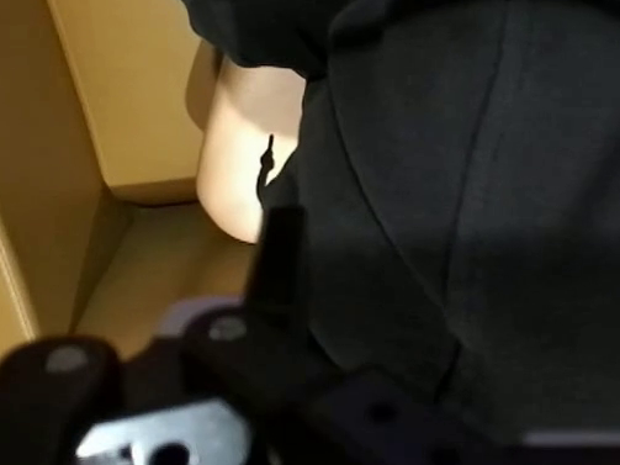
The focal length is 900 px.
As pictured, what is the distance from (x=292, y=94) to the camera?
32.71 inches

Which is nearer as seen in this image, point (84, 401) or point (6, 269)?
point (84, 401)

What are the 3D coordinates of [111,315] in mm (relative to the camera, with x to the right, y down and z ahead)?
(-218, 90, 1041)

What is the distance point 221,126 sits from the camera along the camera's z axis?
90.6cm

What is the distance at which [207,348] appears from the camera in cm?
11.5

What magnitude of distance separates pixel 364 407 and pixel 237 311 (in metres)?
0.03

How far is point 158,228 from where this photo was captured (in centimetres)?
118.4

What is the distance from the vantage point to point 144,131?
112.6 centimetres

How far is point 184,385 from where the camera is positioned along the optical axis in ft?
0.38

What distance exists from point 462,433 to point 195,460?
44 millimetres

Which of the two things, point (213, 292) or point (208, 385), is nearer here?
point (208, 385)

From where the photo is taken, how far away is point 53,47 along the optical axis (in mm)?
1064

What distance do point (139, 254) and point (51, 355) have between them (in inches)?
40.94

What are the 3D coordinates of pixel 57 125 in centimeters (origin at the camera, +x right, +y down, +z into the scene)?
(-28.6, -12.4, 105.5)

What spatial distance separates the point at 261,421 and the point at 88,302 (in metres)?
1.00

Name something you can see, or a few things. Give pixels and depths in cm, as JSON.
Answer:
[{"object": "hood", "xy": [581, 133], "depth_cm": 26.3}]

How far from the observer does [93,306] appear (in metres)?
1.06

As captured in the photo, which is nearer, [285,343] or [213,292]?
[285,343]
